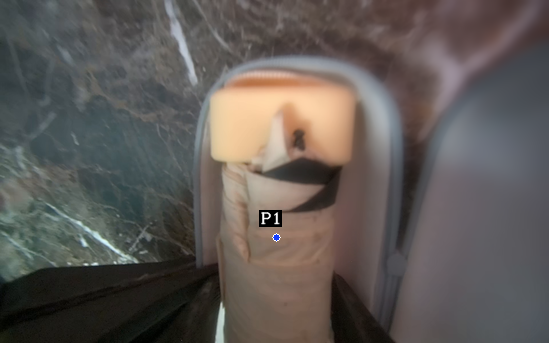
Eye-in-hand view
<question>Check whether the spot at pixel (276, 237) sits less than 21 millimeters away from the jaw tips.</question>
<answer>nope</answer>
